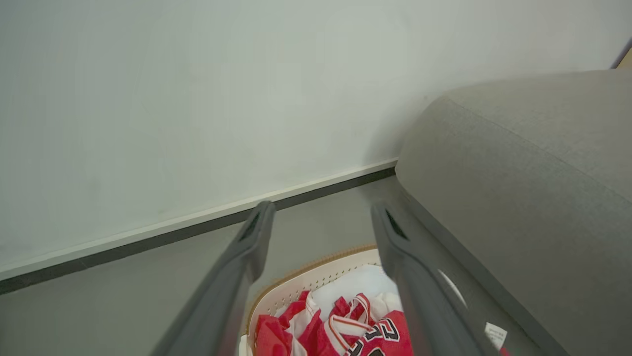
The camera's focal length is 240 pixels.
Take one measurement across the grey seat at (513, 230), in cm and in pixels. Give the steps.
Physical size ≈ 45.3 cm
Edge pixels: (513, 80), (513, 316)
Size in the image = 316 - 80 = 236 px
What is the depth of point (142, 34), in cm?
31.7
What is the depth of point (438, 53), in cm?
56.5
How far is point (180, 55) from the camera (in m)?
0.352
